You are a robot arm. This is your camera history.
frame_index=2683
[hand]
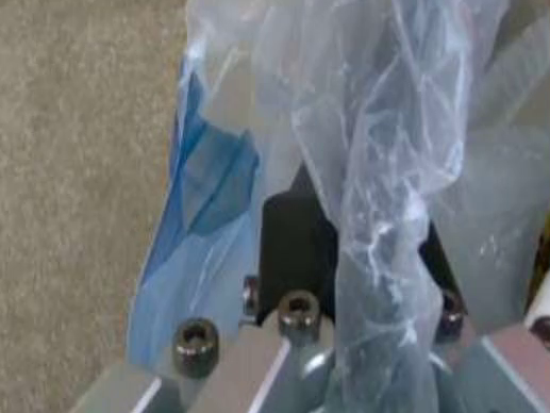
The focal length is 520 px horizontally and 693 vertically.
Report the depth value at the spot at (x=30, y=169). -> 38.1 centimetres
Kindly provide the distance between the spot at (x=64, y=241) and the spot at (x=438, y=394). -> 32.5 centimetres
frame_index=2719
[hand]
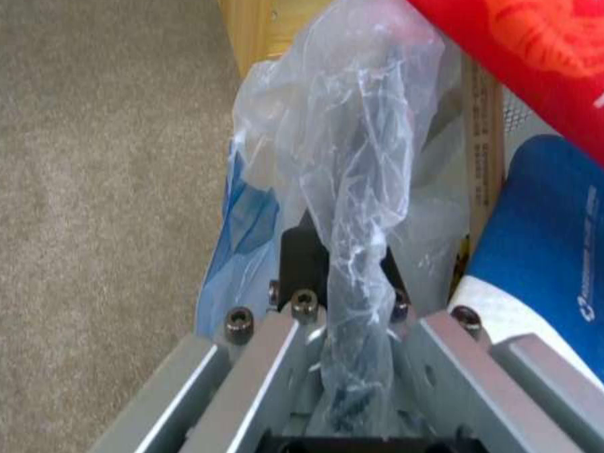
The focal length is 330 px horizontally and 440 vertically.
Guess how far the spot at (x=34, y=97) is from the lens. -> 40.4 centimetres
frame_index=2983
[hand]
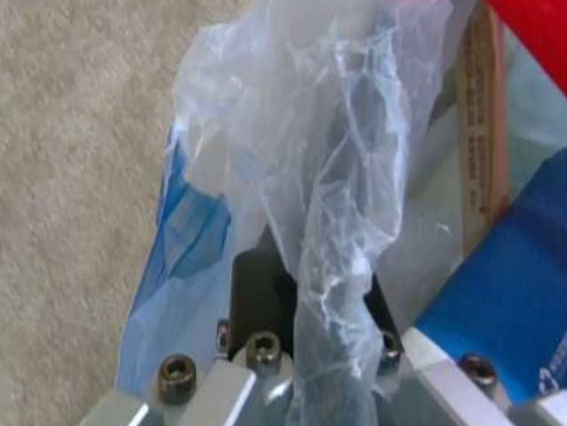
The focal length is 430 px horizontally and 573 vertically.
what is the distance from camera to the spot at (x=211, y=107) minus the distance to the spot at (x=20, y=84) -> -23.6 centimetres
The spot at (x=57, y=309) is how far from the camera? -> 35.6 centimetres
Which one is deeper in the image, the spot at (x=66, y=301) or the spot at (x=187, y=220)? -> the spot at (x=66, y=301)
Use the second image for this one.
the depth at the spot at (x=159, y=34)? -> 50.1 centimetres
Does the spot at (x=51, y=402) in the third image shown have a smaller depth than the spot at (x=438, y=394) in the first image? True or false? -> false
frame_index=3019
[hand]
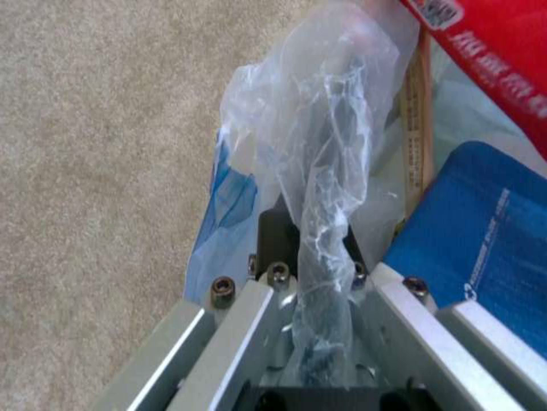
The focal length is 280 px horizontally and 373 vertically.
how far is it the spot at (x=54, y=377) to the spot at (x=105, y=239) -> 13.0 centimetres
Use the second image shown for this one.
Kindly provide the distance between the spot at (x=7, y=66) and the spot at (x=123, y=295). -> 29.4 centimetres
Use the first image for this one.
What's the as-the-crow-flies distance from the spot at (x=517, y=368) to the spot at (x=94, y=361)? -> 31.4 centimetres
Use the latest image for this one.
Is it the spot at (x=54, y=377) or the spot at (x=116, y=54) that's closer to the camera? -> the spot at (x=54, y=377)
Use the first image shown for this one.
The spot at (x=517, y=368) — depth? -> 8.0 centimetres
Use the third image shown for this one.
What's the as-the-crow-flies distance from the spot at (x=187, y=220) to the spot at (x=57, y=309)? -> 25.4 centimetres
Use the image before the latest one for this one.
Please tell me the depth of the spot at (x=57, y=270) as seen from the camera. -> 36.4 centimetres
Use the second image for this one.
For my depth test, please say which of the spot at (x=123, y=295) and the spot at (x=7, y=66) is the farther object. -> the spot at (x=7, y=66)
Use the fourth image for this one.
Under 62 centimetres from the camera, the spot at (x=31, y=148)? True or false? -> true
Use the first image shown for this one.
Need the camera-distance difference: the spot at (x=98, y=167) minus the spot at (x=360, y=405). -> 29.6 centimetres
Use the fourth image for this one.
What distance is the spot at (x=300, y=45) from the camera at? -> 13.1 centimetres
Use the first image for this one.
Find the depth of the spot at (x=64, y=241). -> 36.8 centimetres
